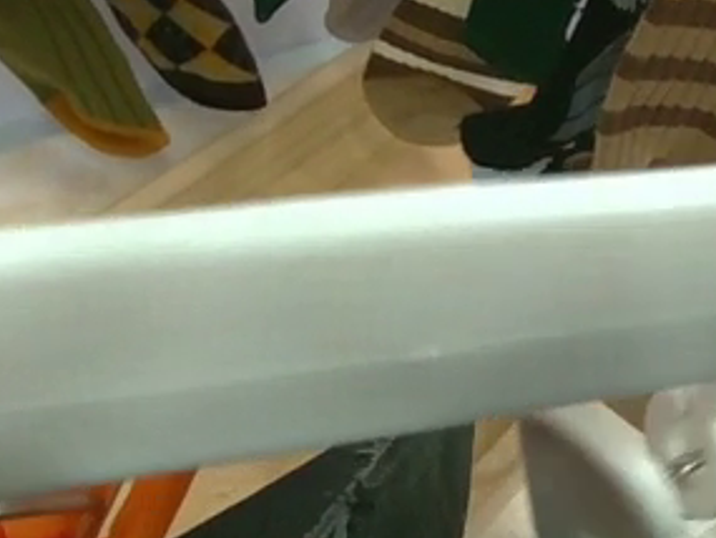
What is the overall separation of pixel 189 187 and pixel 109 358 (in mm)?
541

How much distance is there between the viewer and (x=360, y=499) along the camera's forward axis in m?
0.097

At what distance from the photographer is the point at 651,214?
63mm

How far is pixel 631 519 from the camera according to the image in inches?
3.83

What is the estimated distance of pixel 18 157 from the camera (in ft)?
2.162

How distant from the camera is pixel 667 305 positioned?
0.066 meters

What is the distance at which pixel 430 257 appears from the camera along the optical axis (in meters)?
0.063

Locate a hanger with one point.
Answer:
(305, 300)

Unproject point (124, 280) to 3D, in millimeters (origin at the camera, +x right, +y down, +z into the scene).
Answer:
(-12, 1, 62)

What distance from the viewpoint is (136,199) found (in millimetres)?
589

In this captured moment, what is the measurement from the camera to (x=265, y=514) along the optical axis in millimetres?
96

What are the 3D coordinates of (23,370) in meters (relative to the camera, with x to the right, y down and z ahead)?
(-0.017, 0.005, 0.064)
